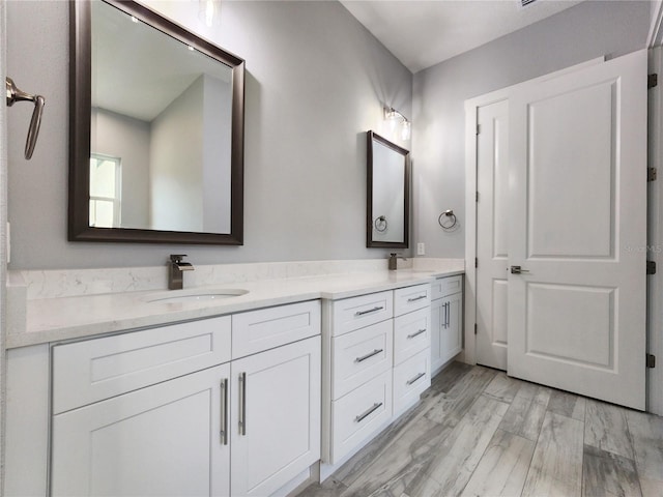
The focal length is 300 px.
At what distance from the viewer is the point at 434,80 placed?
294 centimetres

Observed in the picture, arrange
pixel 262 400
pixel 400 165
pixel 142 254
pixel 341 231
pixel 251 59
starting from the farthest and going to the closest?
pixel 400 165 → pixel 341 231 → pixel 251 59 → pixel 142 254 → pixel 262 400

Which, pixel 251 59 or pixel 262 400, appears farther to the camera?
pixel 251 59

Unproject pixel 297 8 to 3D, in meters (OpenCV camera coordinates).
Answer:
(-0.22, -1.54, 1.90)

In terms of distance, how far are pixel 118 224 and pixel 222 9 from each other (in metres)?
1.21

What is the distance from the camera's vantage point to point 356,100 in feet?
7.81

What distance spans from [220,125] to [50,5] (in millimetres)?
671

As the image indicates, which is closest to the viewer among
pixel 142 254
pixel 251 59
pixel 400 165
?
pixel 142 254

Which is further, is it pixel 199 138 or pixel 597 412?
pixel 597 412

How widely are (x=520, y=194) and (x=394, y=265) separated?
1141 millimetres

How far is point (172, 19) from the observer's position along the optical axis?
133cm

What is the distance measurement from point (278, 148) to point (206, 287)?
918 millimetres

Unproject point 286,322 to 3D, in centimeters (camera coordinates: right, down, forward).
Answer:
(-18, 29, 115)

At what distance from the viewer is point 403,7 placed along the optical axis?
2258 mm

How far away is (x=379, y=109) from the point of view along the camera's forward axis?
8.63ft

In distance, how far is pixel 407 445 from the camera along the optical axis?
1.56m

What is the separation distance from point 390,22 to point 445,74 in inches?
31.4

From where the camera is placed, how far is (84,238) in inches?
43.1

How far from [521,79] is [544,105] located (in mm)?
385

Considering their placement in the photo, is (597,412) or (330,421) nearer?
(330,421)

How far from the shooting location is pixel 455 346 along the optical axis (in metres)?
2.58

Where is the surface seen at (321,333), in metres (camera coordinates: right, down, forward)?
(-0.04, 0.38, 1.30)

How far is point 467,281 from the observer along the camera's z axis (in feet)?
8.82
